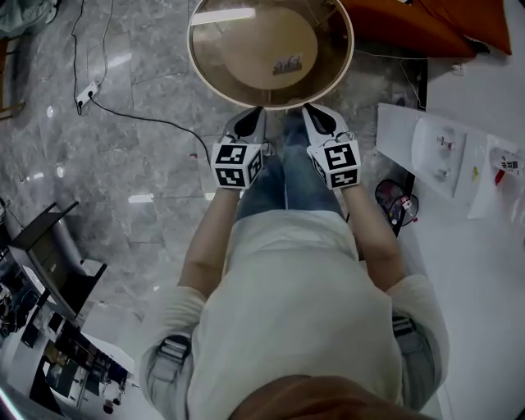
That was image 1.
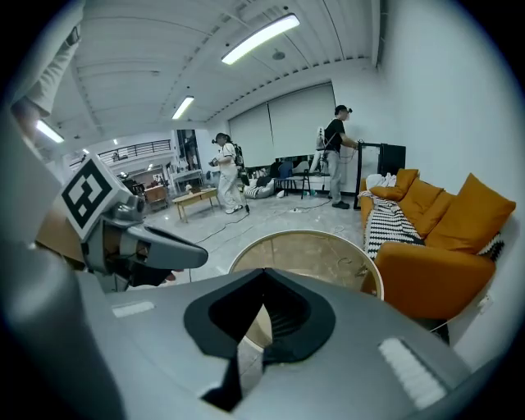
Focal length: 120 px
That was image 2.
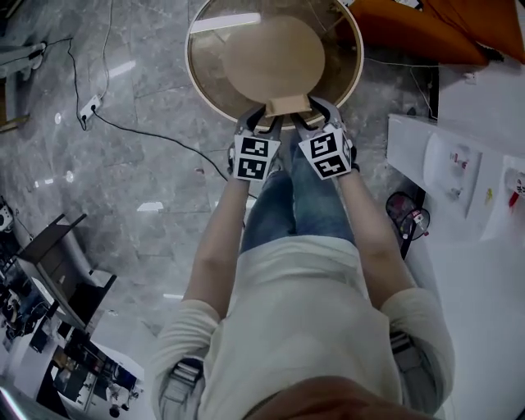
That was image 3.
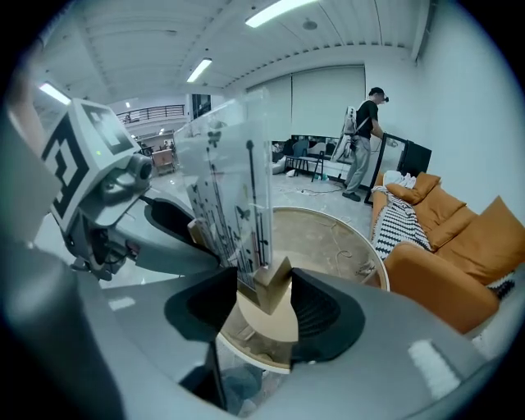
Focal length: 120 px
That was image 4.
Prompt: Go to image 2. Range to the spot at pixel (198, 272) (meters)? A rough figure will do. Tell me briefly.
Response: The spot at pixel (198, 272) sits about 1.0 m away.

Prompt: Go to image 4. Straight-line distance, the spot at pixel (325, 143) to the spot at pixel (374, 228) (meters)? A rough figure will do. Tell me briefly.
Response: 2.5 m

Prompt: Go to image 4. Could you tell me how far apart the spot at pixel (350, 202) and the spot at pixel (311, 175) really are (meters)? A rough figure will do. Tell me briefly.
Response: That's roughly 1.3 m.

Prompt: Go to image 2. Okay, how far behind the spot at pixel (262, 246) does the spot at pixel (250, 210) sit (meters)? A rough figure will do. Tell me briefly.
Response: The spot at pixel (250, 210) is farther by 1.6 m.

